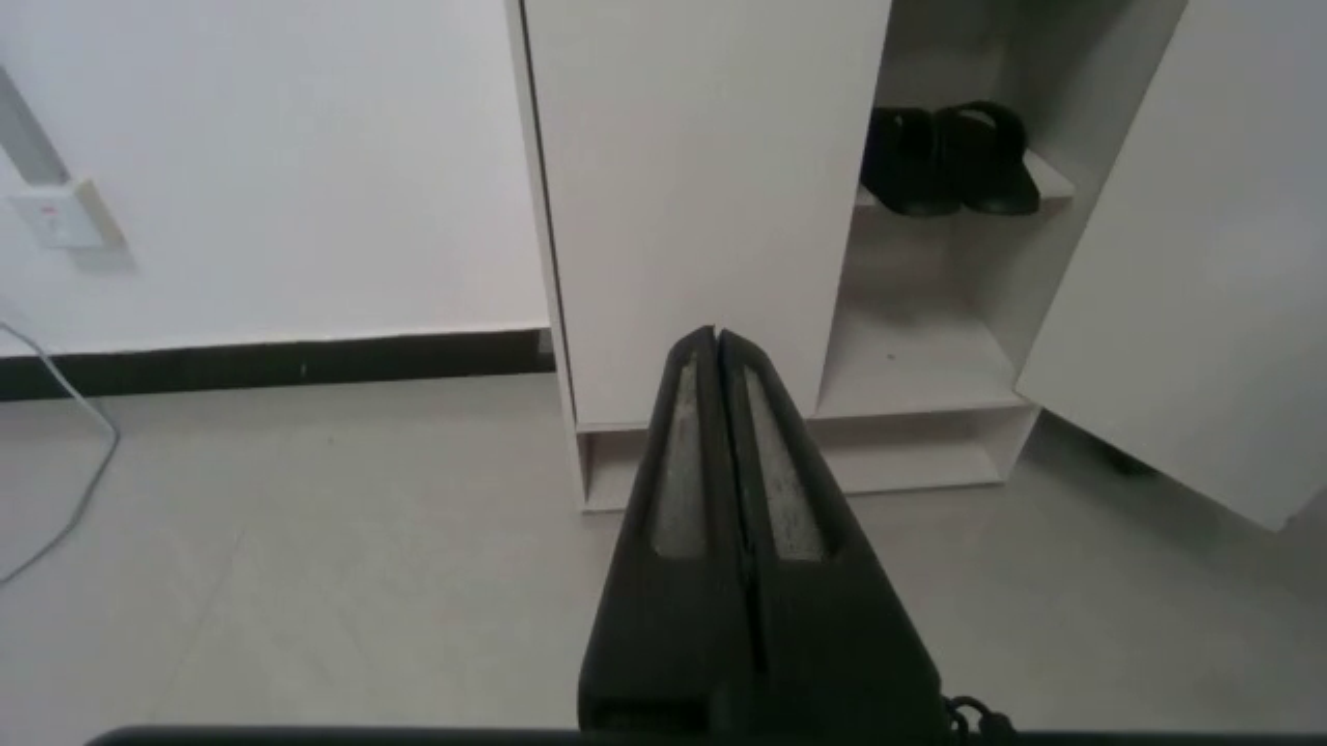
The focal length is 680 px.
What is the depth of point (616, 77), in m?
0.54
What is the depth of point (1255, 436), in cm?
64.8
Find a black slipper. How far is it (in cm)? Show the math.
Pixel: (983, 135)
Opposite edges: (945, 170), (1024, 152)
Apparent size = √((1024 − 945)² + (170 − 152)²) = 81 px
True size ≈ 9.2 cm
Depth = focal length × true size ÷ apparent size = 680 × 9.2 ÷ 81 = 77.2 cm
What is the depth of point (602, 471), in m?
0.92
